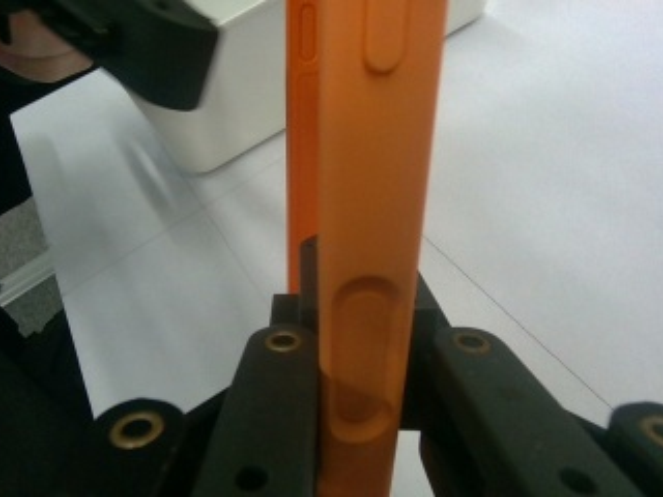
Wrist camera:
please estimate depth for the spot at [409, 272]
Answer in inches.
around 2.4 in
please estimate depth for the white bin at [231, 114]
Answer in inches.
around 11.4 in
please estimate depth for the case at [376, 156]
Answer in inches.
around 2.2 in
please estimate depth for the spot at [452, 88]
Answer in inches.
around 12.5 in
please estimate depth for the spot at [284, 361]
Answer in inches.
around 2.8 in
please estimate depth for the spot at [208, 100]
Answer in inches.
around 10.7 in
